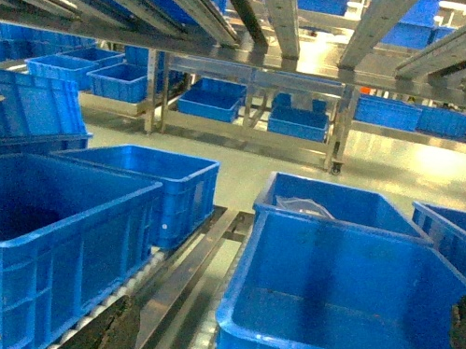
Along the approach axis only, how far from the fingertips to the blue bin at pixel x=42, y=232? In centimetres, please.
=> 27.4 centimetres.
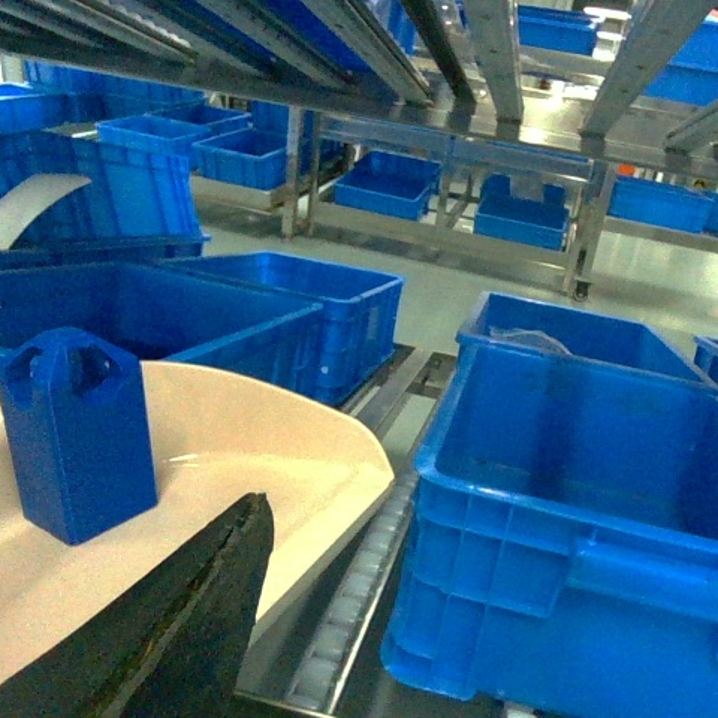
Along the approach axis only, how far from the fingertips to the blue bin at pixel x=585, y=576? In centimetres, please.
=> 17.0 centimetres.
